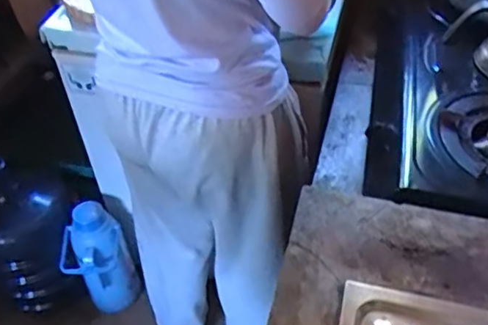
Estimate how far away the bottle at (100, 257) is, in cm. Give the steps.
Edge pixels: (76, 204), (117, 312)
True size ≈ 31.2 cm
Apparent size = √((117 − 76)² + (312 − 204)²) = 116 px
Focal length ≈ 560 px
Distance from the camera = focal length × true size / apparent size = 560 × 31.2 / 116 = 150.6 cm
